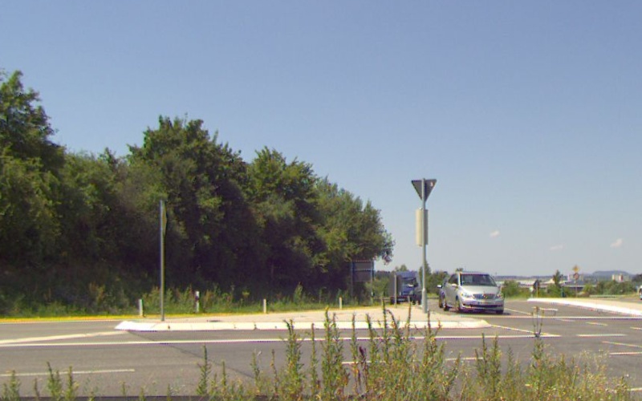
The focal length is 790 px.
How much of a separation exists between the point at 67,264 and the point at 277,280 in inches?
807

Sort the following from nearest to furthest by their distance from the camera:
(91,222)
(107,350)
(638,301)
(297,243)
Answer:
(107,350), (638,301), (91,222), (297,243)

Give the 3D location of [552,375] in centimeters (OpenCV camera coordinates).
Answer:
(248, 180, 821)

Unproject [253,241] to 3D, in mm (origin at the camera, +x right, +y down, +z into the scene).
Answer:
(-4445, 2626, 52385)

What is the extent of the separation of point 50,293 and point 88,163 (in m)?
7.87

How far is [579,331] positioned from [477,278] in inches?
460

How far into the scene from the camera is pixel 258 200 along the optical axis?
55.1m

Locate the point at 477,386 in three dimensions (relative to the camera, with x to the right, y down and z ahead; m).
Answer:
(1.51, 1.73, 7.42)

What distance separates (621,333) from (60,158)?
28.6m

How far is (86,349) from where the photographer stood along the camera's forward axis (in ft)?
41.7

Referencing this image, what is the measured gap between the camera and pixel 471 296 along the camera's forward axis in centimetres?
2890

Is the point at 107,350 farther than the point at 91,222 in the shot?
No

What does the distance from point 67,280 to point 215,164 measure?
49.3 ft

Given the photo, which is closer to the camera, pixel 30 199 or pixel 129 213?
pixel 30 199

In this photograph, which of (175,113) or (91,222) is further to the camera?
(175,113)

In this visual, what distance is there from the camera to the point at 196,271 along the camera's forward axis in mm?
45131

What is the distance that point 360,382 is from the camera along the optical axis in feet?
23.3

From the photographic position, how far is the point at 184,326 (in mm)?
17038

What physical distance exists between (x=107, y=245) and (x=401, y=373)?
35.9 meters

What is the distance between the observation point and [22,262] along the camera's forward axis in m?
34.8

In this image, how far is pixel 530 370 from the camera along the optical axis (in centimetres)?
794

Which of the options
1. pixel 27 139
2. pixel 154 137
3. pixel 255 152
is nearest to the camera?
pixel 27 139

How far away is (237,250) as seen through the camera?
174ft
